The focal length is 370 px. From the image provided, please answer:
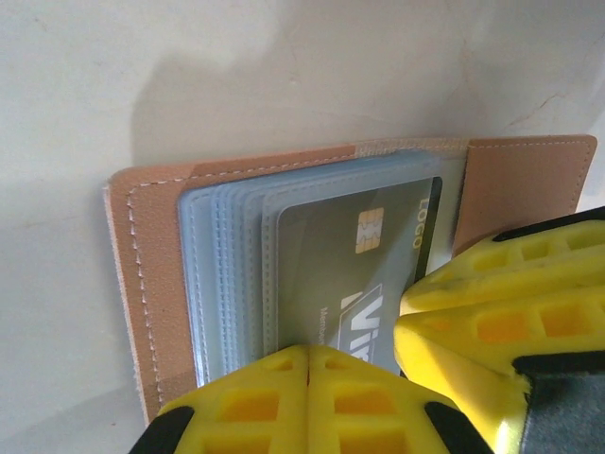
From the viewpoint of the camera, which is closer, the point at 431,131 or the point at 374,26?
the point at 374,26

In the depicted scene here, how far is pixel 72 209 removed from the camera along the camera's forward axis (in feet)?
0.22

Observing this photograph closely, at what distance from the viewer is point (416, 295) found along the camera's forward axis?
0.11 m

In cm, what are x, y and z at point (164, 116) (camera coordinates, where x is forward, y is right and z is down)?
(7.1, -2.7, -2.1)

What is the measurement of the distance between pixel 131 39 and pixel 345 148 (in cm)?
5.4

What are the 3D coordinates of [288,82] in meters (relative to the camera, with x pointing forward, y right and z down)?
(0.084, -0.003, -0.032)

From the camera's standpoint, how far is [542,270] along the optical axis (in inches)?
3.65

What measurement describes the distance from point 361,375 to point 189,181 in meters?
0.05

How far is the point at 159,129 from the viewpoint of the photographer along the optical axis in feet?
0.23

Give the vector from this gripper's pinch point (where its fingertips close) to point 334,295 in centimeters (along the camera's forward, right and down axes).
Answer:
(0.1, 0.6, -1.7)

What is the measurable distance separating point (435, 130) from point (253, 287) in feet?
0.26

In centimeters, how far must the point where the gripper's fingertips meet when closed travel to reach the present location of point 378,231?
3.9

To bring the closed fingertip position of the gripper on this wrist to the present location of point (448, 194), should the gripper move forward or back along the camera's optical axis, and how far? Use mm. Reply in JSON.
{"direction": "forward", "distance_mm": 30}

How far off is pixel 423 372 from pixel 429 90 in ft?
0.26

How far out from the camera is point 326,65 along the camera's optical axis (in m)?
0.09

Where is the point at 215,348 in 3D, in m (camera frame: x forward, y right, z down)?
(0.086, -0.020, 0.028)

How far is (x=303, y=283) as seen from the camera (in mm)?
87

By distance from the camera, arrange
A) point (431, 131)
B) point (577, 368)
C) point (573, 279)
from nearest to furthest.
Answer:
point (577, 368) → point (573, 279) → point (431, 131)

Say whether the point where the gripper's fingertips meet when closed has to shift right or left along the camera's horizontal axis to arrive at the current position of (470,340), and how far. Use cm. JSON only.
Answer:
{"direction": "right", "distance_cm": 3.5}

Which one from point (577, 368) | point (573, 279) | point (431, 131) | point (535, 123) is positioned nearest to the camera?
point (577, 368)

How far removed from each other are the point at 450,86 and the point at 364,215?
0.183 feet

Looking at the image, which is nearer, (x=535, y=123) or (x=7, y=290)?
(x=7, y=290)

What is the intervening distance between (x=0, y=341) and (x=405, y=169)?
9.5 cm

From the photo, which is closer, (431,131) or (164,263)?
(164,263)

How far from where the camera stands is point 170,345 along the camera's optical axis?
84mm

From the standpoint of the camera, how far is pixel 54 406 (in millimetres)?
78

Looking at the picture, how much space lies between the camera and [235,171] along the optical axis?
0.266 ft
